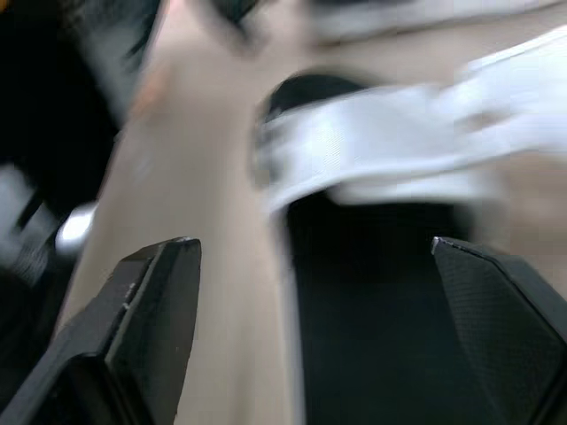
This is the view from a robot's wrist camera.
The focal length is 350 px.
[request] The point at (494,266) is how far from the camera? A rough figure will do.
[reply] It's 0.07 metres away.
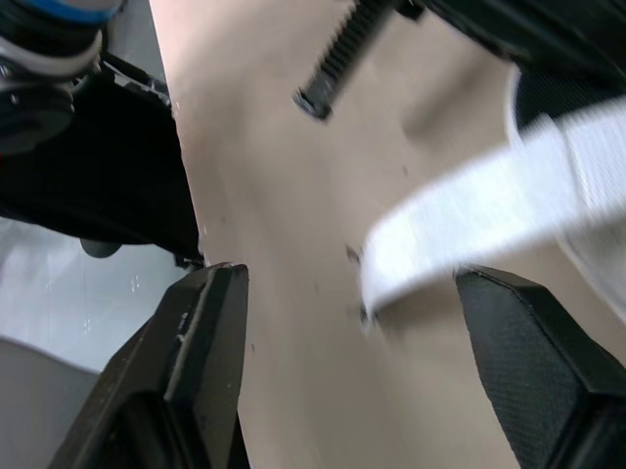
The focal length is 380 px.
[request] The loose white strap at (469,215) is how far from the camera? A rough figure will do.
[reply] It's 0.10 metres away.
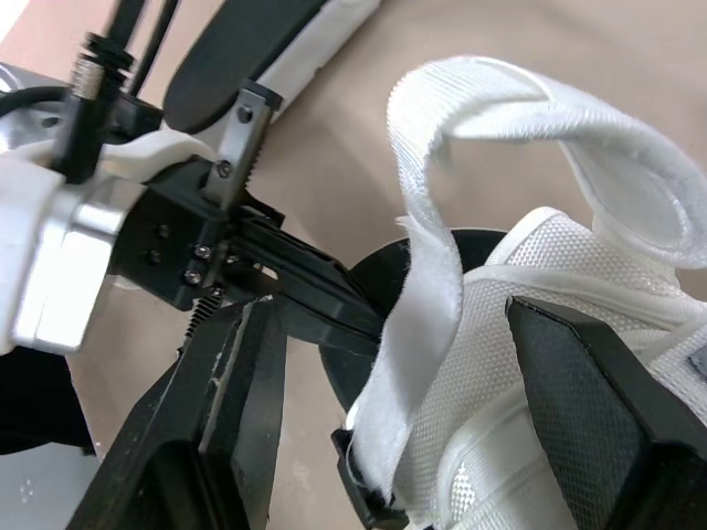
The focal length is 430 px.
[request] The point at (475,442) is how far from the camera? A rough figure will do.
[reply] It's 0.10 metres away.
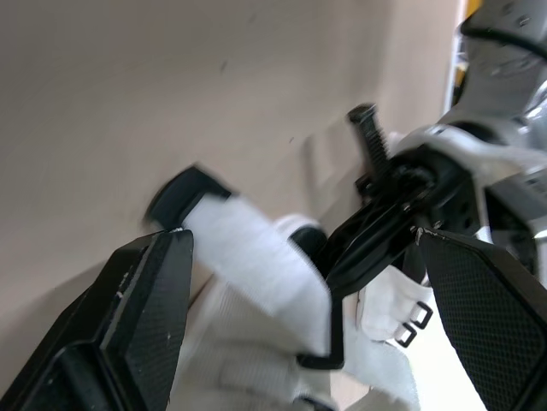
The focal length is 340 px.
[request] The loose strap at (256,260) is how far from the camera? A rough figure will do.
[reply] It's 0.11 metres away.
